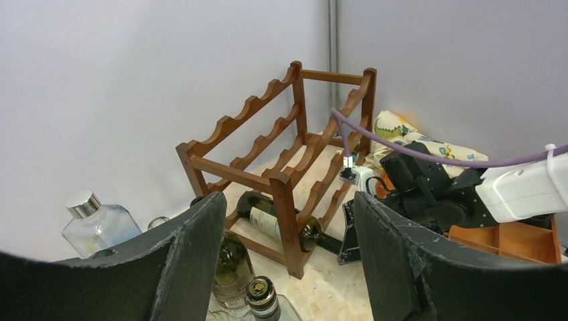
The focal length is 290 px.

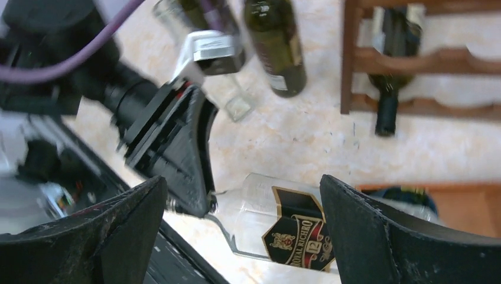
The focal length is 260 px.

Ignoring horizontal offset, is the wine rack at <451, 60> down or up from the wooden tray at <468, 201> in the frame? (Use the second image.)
Up

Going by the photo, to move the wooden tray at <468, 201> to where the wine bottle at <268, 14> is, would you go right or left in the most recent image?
Left

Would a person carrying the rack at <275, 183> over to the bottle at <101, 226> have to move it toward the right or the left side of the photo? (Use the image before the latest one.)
Left

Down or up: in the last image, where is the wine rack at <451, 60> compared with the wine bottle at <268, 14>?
Down

